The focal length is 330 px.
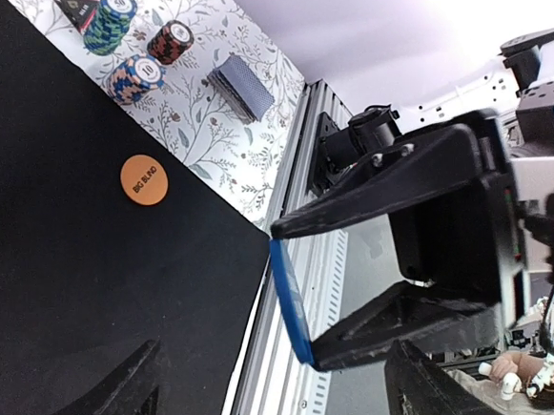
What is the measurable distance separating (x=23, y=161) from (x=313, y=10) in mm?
560

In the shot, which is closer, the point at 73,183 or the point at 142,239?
the point at 73,183

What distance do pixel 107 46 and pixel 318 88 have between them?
46.6cm

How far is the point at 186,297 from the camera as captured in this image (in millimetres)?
280

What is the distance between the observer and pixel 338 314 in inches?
17.59

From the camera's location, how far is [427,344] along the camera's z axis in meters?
0.108

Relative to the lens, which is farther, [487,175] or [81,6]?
[81,6]

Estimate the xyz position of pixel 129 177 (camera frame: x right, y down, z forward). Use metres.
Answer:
(-0.132, -0.026, 0.269)

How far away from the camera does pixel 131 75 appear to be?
0.249 metres

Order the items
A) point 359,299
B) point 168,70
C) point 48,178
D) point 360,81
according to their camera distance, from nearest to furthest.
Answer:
point 48,178 → point 168,70 → point 359,299 → point 360,81

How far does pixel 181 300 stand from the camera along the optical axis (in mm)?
275

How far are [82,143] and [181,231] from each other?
12.3cm

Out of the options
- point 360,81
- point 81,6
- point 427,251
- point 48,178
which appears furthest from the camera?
point 360,81

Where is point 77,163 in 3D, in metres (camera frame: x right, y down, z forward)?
(-0.166, -0.035, 0.235)

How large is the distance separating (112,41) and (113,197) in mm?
156

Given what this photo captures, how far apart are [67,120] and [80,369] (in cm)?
20.3

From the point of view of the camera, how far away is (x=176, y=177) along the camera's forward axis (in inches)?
12.30

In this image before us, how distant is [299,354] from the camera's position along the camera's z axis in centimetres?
10.6

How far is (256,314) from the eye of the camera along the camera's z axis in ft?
1.122

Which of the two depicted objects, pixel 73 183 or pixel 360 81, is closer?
pixel 73 183

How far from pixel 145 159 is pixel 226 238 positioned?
11.6cm

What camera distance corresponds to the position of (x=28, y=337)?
0.550 feet

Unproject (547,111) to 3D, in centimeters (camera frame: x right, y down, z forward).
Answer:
(18.1, -6.2, 15.8)
